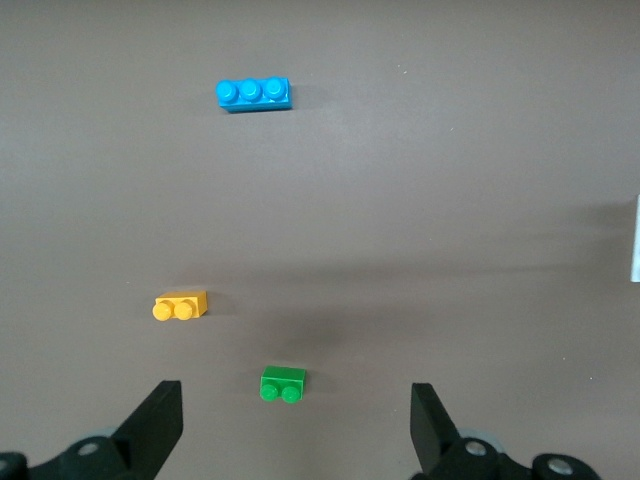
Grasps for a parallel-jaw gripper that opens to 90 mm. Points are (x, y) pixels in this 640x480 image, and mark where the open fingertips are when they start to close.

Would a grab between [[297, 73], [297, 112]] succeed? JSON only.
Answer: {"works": false, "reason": "slips"}

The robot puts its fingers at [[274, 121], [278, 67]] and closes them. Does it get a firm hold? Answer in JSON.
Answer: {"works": true}

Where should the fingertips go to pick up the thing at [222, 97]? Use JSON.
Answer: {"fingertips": [[254, 76], [256, 115]]}

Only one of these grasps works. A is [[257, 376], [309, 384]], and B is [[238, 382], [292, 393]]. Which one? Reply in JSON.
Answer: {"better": "A", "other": "finger_hits_object"}

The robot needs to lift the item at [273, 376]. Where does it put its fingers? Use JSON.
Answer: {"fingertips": [[262, 366], [304, 396]]}

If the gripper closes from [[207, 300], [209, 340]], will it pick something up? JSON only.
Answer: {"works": false, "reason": "slips"}

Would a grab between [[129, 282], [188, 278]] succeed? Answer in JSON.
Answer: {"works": false, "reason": "misses"}

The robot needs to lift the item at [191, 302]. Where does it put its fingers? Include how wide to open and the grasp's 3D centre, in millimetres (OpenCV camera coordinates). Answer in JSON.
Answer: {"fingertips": [[152, 302], [210, 297]], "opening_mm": 90, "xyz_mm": [-210, 83, 573]}

